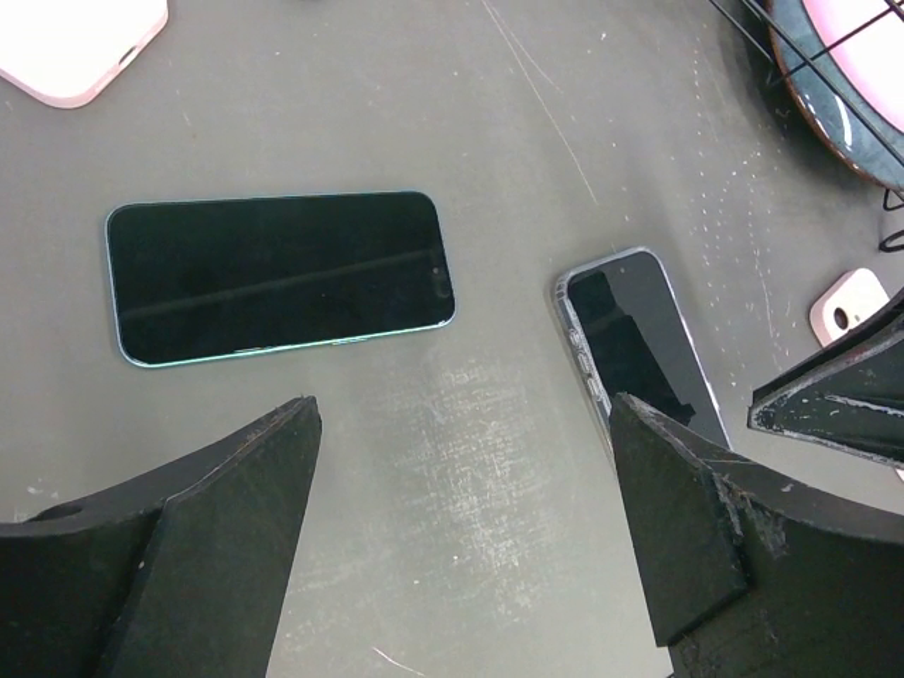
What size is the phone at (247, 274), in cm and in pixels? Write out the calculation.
Real size ≈ 14.6 cm
Endpoints: (111, 289), (444, 253)
Size in pixels = √((444 − 111)² + (289 − 253)²) = 335 px
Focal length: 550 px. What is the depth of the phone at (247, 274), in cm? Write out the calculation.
Depth = focal length × real size ÷ size in pixels = 550 × 14.6 ÷ 335 = 24.0 cm
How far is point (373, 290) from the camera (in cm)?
26.1
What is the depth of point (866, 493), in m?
0.375
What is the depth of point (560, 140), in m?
0.328
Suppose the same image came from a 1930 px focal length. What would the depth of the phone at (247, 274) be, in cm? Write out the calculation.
Depth = focal length × real size ÷ size in pixels = 1930 × 14.6 ÷ 335 = 84.1 cm
